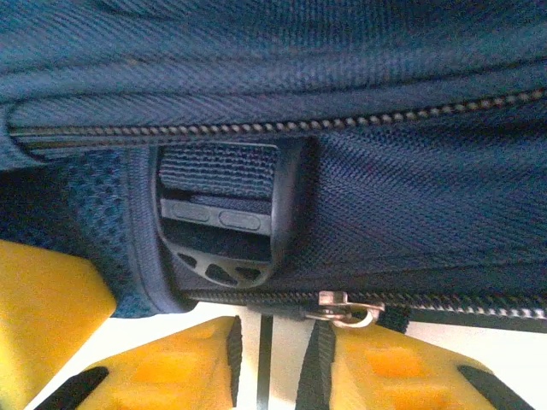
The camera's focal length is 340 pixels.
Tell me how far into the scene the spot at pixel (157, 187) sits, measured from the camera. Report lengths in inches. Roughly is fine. 3
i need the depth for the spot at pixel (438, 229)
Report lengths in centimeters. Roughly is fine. 7
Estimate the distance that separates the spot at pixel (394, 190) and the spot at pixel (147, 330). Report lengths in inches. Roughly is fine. 4
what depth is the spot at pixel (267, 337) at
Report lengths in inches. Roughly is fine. 4
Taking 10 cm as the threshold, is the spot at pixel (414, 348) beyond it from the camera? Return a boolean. False
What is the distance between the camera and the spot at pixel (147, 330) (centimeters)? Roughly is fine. 11
